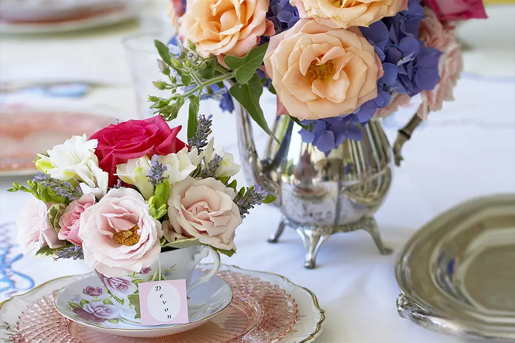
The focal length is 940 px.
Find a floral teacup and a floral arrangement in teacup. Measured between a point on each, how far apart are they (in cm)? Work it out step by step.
Floral teacup: pixel (169, 271), depth ≈ 78.4 cm
Floral arrangement in teacup: pixel (135, 204), depth ≈ 73.8 cm
Gap in the image plane ≈ 6.2 cm
Depth gap = 78.4 − 73.8 = 4.6 cm
Straight-line distance = √(gap in the image plane² + depth gap²) = √(6.2² + 4.6²) = 7.7 cm
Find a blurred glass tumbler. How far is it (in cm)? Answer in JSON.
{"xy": [145, 67], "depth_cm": 117.3}
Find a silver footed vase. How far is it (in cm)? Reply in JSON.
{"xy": [322, 180], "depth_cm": 96.7}
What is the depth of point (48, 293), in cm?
88.0
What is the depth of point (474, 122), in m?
1.500
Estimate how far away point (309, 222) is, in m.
0.999
